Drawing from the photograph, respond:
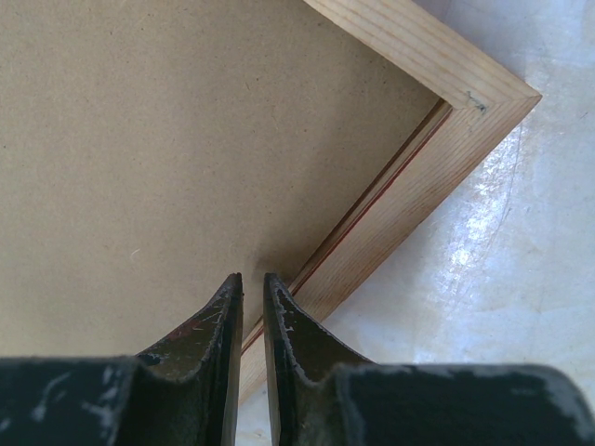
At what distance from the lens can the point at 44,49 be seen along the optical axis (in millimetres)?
138

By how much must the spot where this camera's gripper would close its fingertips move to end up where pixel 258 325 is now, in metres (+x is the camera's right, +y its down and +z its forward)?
(0.000, 0.021, 0.018)

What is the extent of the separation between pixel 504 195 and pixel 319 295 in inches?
2.66

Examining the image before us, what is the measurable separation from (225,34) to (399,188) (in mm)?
70

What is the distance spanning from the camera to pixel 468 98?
0.11 meters

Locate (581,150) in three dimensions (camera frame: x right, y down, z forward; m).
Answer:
(0.078, -0.020, 0.117)

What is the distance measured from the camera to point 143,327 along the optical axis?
18.8cm

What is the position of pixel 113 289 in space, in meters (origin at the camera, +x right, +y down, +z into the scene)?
(-0.086, 0.031, 0.181)

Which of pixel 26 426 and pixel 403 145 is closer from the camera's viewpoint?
pixel 26 426

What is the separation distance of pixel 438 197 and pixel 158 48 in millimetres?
99

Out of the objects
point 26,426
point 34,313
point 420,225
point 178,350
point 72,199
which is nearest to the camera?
point 26,426

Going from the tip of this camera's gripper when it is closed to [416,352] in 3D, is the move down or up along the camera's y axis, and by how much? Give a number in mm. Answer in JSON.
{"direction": "down", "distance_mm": 29}

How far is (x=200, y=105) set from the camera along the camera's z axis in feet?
0.43

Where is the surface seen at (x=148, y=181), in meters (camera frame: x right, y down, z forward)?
(-0.057, -0.016, 0.150)

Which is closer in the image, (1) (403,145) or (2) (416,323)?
(1) (403,145)

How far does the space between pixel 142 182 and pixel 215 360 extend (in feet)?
0.32

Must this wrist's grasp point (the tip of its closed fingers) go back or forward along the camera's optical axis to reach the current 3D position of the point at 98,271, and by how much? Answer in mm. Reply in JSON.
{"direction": "forward", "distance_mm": 31}

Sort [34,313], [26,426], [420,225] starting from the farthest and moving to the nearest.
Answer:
[34,313] → [420,225] → [26,426]

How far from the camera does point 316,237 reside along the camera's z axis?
0.14m

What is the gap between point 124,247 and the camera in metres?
0.17

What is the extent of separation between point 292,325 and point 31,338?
0.20 meters

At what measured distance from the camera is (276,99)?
0.410 ft

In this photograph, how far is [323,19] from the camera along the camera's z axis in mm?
112

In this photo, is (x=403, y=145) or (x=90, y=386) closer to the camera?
(x=90, y=386)

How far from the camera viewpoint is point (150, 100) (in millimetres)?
135

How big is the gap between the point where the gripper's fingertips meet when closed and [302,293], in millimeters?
19

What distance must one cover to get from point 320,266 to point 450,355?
0.210ft
